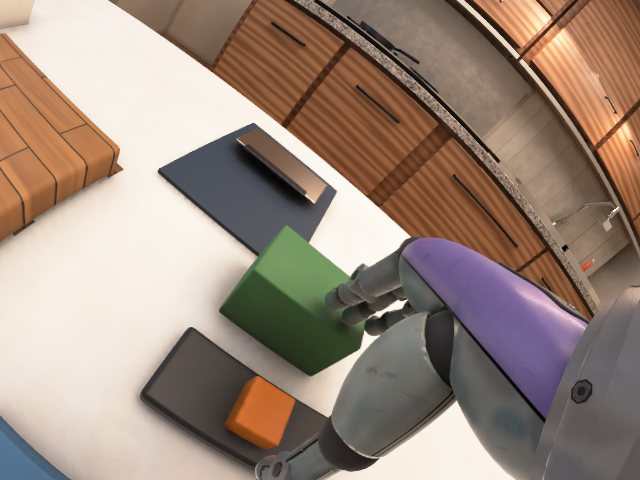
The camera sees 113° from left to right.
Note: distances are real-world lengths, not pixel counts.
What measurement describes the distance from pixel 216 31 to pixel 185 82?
2.409 metres

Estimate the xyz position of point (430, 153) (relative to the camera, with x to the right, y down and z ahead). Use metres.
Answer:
(0.601, -0.470, 1.648)

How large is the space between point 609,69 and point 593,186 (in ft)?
3.226

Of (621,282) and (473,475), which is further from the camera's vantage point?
(621,282)

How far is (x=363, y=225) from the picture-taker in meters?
0.460

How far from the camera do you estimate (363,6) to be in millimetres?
1725

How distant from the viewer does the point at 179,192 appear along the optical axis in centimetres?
27.6

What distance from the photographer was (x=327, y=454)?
8.6 cm

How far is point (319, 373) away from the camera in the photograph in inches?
9.81

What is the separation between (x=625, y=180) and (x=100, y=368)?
2591 millimetres

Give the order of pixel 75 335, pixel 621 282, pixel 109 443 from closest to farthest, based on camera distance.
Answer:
1. pixel 109 443
2. pixel 75 335
3. pixel 621 282

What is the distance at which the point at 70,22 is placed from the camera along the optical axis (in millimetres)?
316

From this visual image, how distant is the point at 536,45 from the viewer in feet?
4.371

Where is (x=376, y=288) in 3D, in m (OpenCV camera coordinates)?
(0.027, 0.023, 0.152)

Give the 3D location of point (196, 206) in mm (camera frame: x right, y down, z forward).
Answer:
(-113, -31, 279)

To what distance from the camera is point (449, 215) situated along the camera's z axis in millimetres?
1755

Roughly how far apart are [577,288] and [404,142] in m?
1.627

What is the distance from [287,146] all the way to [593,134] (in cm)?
204.7

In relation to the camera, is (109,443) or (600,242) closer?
(109,443)

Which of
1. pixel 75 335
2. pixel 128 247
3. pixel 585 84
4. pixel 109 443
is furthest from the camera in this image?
pixel 585 84

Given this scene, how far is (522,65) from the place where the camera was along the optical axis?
55.50 inches

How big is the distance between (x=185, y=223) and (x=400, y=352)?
0.231m
